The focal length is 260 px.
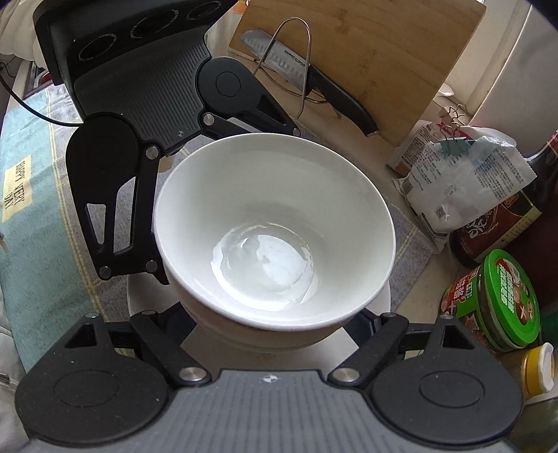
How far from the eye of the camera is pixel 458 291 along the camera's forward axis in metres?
0.20

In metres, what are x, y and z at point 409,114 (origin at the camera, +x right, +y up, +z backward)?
(0.168, 0.148, -0.257)

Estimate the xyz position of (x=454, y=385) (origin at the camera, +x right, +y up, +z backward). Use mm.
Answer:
(45, -36, -43)

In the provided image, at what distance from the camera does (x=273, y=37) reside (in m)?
0.31

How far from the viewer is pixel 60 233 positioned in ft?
0.66

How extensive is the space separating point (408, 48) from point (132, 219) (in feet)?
1.12

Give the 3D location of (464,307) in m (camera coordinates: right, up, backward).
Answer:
(0.179, -0.064, -0.185)

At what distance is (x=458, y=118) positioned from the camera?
0.25m

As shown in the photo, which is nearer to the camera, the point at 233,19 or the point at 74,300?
the point at 74,300

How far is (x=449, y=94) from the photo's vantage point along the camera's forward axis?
294mm

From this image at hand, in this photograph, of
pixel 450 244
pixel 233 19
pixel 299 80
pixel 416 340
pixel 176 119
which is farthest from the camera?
pixel 233 19

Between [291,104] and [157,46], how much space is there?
312 millimetres

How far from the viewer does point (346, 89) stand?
11.58 inches

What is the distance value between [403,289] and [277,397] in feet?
0.73

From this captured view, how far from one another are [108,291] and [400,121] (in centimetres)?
35.7

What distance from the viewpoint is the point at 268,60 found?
0.35 metres

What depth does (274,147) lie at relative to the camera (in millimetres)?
131

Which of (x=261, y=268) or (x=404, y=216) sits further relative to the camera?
(x=404, y=216)

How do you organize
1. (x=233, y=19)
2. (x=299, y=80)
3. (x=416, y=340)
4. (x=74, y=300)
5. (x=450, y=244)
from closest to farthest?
(x=416, y=340) < (x=74, y=300) < (x=450, y=244) < (x=299, y=80) < (x=233, y=19)

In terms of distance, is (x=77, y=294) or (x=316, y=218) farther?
(x=77, y=294)

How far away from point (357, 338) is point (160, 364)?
0.268 ft

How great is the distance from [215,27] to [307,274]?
53.8 centimetres

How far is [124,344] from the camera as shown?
8.5 centimetres
